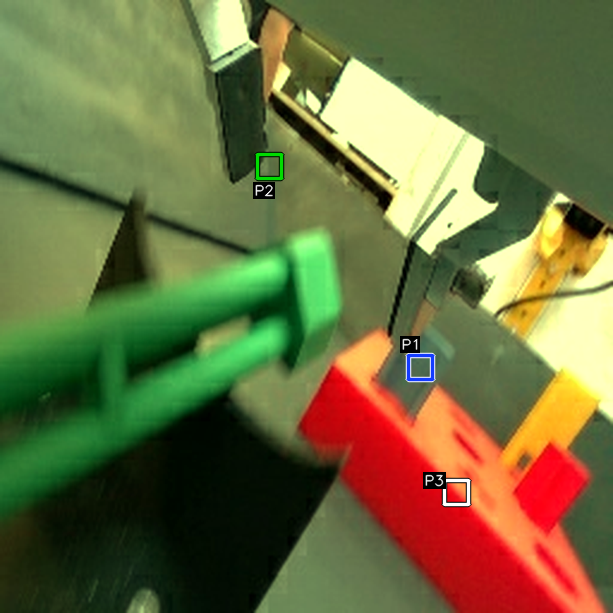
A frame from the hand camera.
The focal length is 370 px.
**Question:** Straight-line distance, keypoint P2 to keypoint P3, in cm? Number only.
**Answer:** 50

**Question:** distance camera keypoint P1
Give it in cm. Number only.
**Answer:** 29

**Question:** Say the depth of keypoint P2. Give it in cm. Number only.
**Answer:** 63

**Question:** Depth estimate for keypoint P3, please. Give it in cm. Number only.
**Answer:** 25

